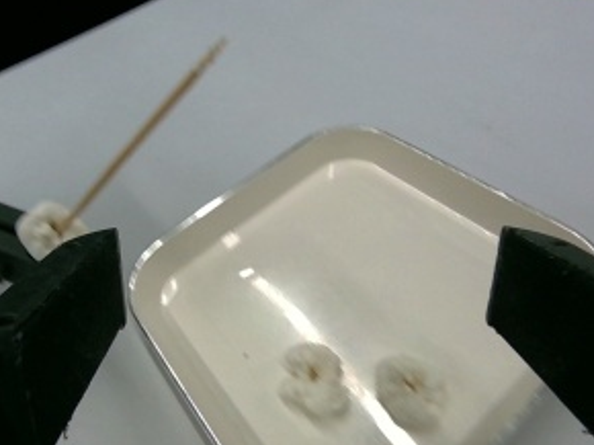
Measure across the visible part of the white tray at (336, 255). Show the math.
Actual size ~ 15.6 cm
Edges: (174, 231), (528, 408)
Size in pixels = sqrt((528 - 174)**2 + (408 - 231)**2) = 396 px
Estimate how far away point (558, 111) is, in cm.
23.9
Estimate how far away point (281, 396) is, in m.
0.166
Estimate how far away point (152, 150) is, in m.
0.293
